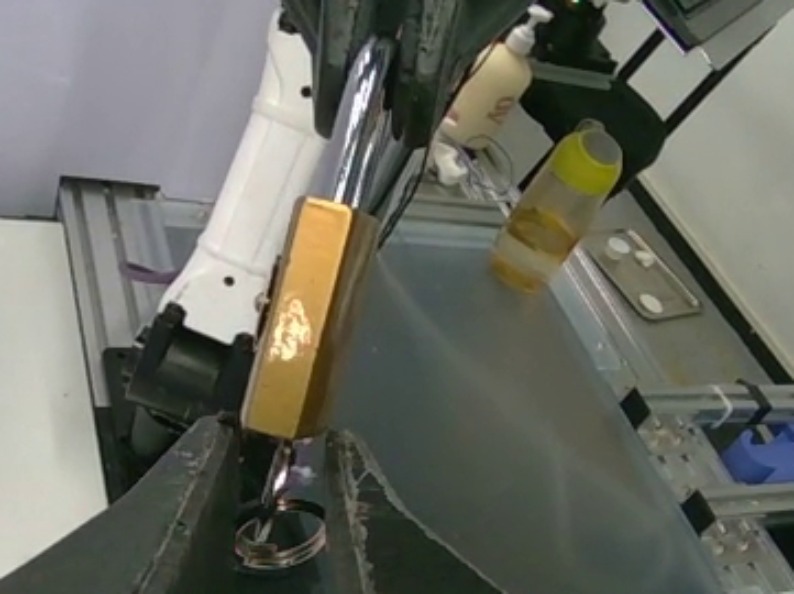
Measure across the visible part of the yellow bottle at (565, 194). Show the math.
Physical size ≈ 18.4 cm
Edge pixels: (507, 283), (605, 135)
Size in pixels = sqrt((605 - 507)^2 + (283 - 135)^2) = 178 px
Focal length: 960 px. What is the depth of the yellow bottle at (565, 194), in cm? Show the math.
Distance from the camera = focal length * physical size / size in pixels = 960 * 18.4 / 178 = 99.2 cm
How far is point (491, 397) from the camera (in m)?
0.873
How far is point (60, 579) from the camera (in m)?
0.085
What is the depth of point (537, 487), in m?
0.813
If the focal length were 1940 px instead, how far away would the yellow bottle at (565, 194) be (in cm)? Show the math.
Distance from the camera = focal length * physical size / size in pixels = 1940 * 18.4 / 178 = 200.5 cm
